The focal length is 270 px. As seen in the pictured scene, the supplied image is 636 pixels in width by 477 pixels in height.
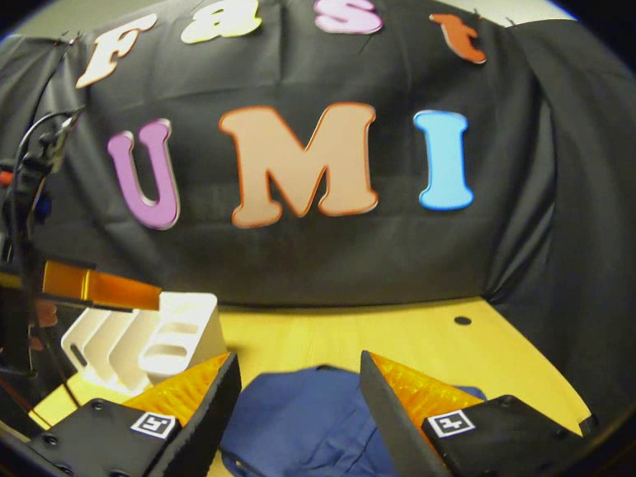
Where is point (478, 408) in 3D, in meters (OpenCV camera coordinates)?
(0.059, 0.068, 0.063)

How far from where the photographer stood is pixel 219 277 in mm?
697

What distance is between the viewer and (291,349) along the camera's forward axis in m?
0.58

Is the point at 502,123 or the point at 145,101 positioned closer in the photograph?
the point at 145,101

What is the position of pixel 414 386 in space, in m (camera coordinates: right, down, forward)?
(0.045, 0.075, 0.098)

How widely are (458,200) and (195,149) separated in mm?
705

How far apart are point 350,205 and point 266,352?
451 millimetres

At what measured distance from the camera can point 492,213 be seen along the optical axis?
678 mm

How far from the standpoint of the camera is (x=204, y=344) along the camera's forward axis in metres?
0.39

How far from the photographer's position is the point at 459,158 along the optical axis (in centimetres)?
63.1

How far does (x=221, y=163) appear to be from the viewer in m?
0.59

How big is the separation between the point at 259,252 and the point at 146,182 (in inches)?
14.86

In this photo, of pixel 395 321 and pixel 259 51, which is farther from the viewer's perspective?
pixel 395 321

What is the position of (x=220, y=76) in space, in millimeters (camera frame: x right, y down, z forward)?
(-234, -461, 517)

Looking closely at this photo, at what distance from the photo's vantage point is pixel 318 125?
1.882 feet

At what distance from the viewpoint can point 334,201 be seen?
0.65 metres

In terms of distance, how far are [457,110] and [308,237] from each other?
58.2cm

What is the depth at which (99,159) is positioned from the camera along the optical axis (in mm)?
538

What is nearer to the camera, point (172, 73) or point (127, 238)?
point (172, 73)

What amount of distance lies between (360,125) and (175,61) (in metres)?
0.55

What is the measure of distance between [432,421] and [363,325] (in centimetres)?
64.7
